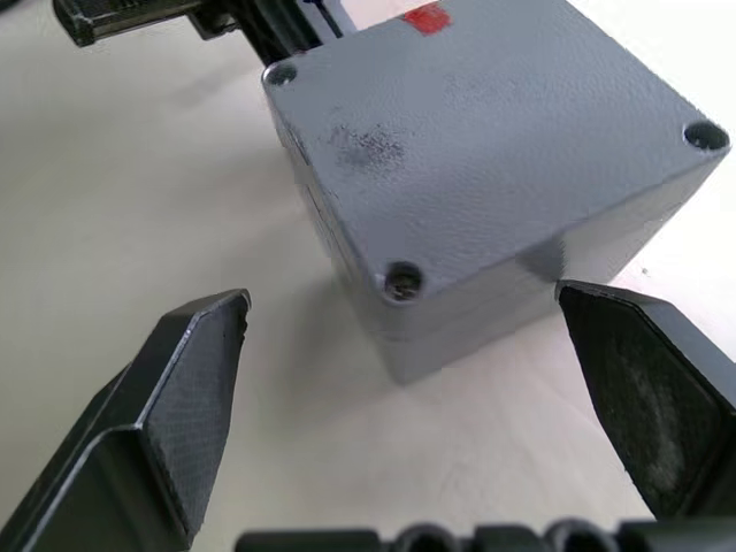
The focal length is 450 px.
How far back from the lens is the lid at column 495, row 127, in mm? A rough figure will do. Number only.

91

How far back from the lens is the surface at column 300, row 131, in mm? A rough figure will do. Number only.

95

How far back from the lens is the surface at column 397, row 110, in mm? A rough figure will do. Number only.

96

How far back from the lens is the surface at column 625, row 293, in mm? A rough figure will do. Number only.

83

